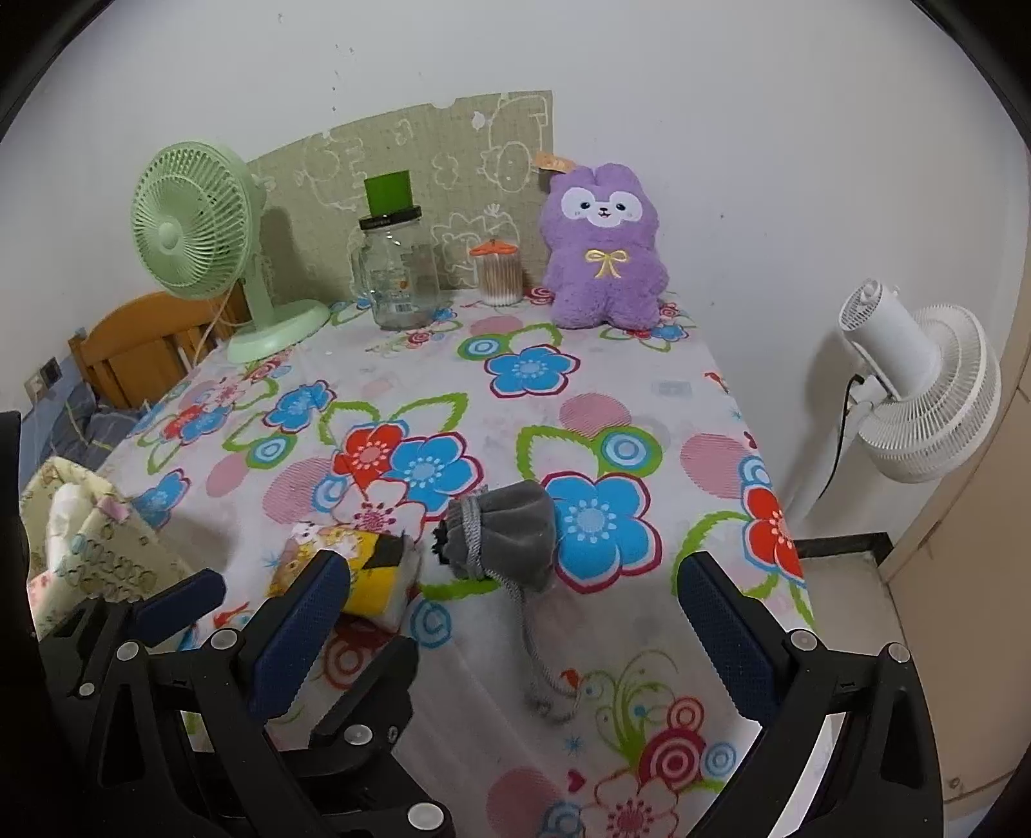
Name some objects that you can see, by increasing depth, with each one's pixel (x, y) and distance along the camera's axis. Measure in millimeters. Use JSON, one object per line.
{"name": "gray drawstring pouch", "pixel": [506, 535], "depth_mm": 175}
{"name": "yellow patterned pouch", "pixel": [383, 567], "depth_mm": 176}
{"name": "purple plush toy", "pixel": [599, 227], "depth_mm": 367}
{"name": "glass jar", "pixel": [394, 266], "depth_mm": 397}
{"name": "cotton swab container", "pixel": [498, 269], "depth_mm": 444}

